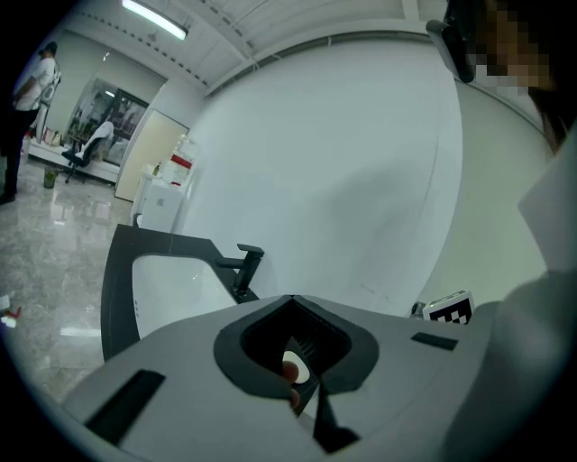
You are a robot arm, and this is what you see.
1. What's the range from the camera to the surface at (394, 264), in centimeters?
About 29.0 centimeters from the camera.
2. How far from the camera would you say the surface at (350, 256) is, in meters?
The camera is 0.352 meters from the surface at (350, 256).
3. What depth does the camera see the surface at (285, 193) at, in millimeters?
Estimated at 499 millimeters.
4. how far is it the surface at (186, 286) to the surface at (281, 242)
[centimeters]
About 41.5 centimeters apart.
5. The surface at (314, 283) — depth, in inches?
It's 15.3 inches away.
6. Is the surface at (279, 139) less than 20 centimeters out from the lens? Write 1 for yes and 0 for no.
0
